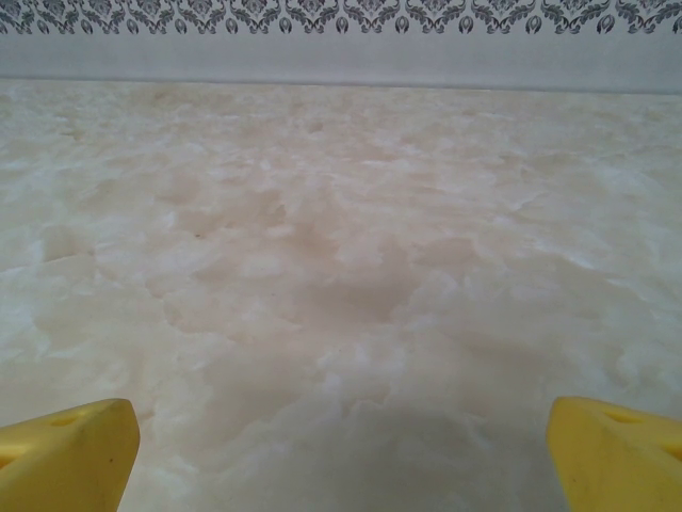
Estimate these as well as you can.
<question>Less than 20cm between the lens and the spot at pixel column 478, row 176?
[A] Yes
[B] No</question>
<answer>[B]</answer>
<question>Compared with the spot at pixel column 58, row 288, is the spot at pixel column 139, row 213 closer to the camera?
[A] Yes
[B] No</question>
<answer>[B]</answer>
<question>Pick the nearer of the spot at pixel column 50, row 251 and the spot at pixel column 253, row 459.
[A] the spot at pixel column 253, row 459
[B] the spot at pixel column 50, row 251</question>
<answer>[A]</answer>
<question>Which one is farther, camera-wise: the spot at pixel column 152, row 166 or the spot at pixel column 153, row 93?
[A] the spot at pixel column 152, row 166
[B] the spot at pixel column 153, row 93</question>
<answer>[B]</answer>
<question>The spot at pixel column 58, row 288 and the spot at pixel column 153, row 93: distance?
[A] 104.6cm
[B] 14.1cm
[C] 53.7cm
[D] 27.5cm</question>
<answer>[D]</answer>
<question>I'd like to know the distance between the spot at pixel column 139, row 213 and the spot at pixel column 152, row 166.
[A] 8.9cm
[B] 6.1cm</question>
<answer>[B]</answer>
